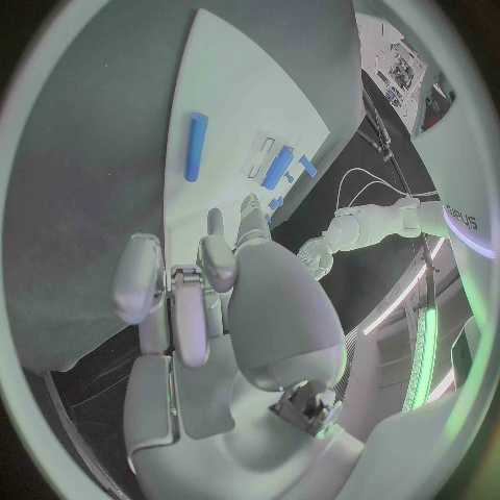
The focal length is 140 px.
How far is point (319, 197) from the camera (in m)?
0.769
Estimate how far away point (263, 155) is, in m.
0.174
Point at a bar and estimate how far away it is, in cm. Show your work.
Pixel: (196, 146)
Endpoints: (192, 182), (199, 113)
Size in pixels = sqrt((199 - 192)^2 + (182 - 113)^2) = 69 px
Actual size: about 5.0 cm
Distance = focal length * actual size / size in pixels = 140 * 5.0 / 69 = 10.1 cm
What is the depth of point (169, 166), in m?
0.108
